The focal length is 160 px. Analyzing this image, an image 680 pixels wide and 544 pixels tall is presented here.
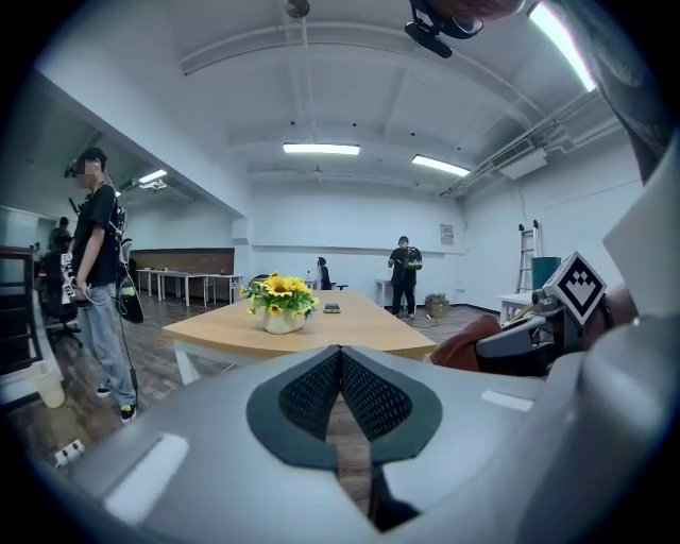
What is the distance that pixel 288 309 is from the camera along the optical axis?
0.432m

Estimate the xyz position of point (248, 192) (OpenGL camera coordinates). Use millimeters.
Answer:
(-2118, 1756, -3221)

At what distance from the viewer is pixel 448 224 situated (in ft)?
12.391

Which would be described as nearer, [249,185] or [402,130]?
[402,130]

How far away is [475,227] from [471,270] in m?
1.133

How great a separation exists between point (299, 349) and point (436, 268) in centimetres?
428.3

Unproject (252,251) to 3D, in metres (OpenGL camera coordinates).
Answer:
(-2.059, 0.405, -3.505)

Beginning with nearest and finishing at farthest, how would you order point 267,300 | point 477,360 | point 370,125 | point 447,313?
point 477,360 → point 267,300 → point 370,125 → point 447,313

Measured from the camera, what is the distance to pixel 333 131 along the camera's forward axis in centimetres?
227.9

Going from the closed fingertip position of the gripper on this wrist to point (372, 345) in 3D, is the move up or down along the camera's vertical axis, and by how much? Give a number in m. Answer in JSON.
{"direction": "down", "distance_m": 0.151}

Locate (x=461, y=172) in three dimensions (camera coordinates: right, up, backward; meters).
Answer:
(2.261, 1.776, -2.276)

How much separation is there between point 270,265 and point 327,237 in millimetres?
1490

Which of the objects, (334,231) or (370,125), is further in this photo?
(334,231)

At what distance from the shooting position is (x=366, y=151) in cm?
273.7

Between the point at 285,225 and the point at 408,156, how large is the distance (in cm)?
306.4

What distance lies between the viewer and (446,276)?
12.399 feet

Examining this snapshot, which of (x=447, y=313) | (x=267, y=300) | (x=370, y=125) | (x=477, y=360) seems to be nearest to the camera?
(x=477, y=360)

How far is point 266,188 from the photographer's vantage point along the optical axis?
3459 mm

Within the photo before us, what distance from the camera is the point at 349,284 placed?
3.657 metres

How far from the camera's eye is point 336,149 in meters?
2.126

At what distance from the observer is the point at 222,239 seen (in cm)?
341.2

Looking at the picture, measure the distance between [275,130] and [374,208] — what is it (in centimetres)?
263.2

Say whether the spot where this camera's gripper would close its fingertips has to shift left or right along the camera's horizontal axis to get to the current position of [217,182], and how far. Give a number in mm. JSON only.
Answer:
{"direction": "left", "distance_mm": 2057}

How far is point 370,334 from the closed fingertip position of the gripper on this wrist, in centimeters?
40.1

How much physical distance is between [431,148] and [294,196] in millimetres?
3105

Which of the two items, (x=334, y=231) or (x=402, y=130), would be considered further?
(x=334, y=231)

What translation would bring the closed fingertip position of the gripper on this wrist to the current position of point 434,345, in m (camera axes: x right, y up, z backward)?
(0.249, -0.158, -0.264)
